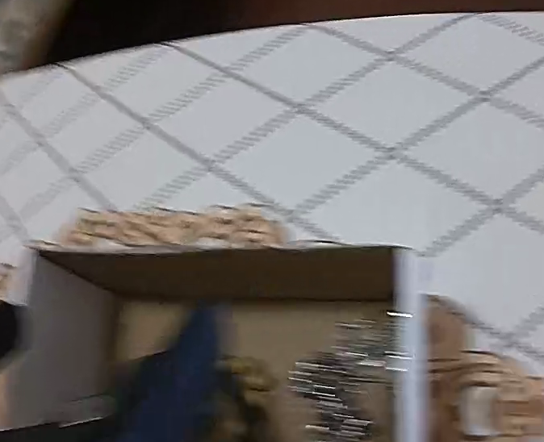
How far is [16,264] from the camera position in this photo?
31.5 centimetres

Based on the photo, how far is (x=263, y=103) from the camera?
0.295 metres

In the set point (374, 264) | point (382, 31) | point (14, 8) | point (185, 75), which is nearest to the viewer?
point (374, 264)

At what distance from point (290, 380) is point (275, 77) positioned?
0.587ft

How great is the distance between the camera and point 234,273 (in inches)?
8.18

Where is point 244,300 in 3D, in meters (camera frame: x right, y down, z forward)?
(-0.015, 0.039, 0.247)

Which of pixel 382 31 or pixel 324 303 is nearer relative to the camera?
pixel 324 303

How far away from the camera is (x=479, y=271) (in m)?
0.218

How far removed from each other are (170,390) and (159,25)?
1.091 metres

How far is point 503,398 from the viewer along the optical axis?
194 millimetres

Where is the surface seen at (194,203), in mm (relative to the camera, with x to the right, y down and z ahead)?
(-45, -9, 284)

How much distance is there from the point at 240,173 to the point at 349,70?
0.089 meters

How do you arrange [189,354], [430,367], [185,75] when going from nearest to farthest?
[189,354], [430,367], [185,75]

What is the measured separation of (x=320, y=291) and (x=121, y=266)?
0.295 ft

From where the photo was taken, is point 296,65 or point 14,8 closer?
point 296,65

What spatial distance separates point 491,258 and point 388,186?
64mm

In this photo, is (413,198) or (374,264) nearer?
(374,264)

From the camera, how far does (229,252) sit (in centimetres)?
18.7

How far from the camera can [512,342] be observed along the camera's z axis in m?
0.201

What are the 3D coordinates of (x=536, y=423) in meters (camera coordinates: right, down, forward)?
(0.110, 0.093, 0.184)

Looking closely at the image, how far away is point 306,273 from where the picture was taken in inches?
7.82

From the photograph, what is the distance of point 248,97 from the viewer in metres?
0.301

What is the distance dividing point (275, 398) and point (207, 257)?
80 mm
